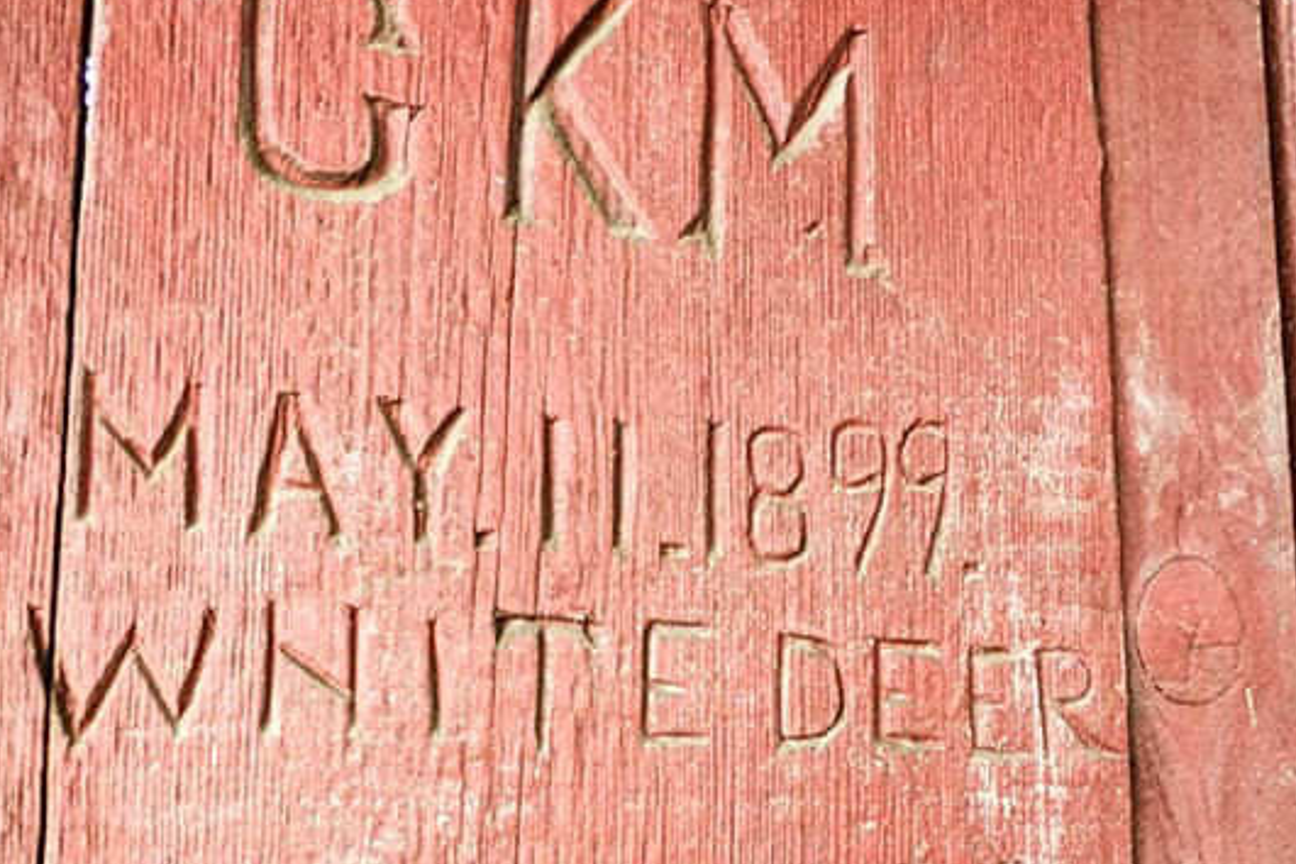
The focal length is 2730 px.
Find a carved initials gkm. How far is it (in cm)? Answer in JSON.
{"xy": [562, 98], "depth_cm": 67.5}
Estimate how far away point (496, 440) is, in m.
0.658
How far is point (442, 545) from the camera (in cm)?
65.2
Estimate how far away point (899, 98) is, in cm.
69.8
